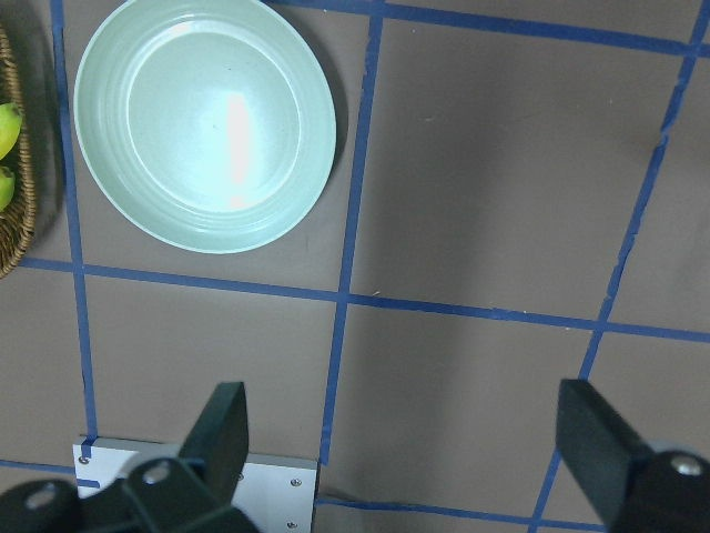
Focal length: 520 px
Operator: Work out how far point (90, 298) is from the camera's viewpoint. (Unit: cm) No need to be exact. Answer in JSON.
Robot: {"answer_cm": 47}
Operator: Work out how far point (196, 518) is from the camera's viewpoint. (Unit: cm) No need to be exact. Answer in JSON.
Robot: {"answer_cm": 8}
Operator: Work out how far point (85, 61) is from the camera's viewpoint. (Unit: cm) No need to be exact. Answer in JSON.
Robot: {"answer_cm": 37}
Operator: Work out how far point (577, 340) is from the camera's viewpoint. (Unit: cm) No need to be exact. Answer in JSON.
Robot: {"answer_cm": 48}
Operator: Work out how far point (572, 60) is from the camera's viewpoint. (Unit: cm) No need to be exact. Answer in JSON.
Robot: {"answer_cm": 39}
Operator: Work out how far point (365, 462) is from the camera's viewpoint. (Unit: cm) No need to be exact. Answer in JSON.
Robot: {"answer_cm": 54}
